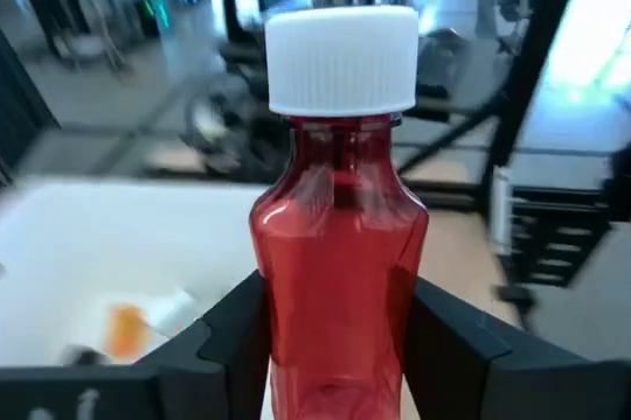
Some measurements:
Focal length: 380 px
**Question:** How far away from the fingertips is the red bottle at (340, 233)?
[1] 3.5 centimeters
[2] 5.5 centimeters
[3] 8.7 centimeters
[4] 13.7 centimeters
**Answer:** [1] 3.5 centimeters

